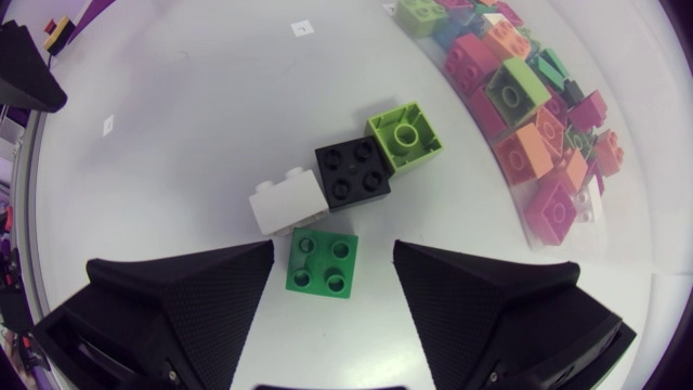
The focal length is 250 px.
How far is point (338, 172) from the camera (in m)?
0.122
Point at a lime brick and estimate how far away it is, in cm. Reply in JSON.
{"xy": [518, 93], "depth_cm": 9.8}
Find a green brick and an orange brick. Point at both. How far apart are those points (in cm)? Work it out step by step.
Green brick: at (323, 250), depth ≈ 11.2 cm
Orange brick: at (523, 156), depth ≈ 11.4 cm
Offset in the image plane ≈ 12.5 cm
Depth offset = 11.4 - 11.2 = 0.2 cm
Total distance = √(offset in the image plane² + depth offset²) = √(12.5² + 0.2²) = 12.5 cm
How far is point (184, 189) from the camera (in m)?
0.138
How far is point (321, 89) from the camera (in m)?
0.154
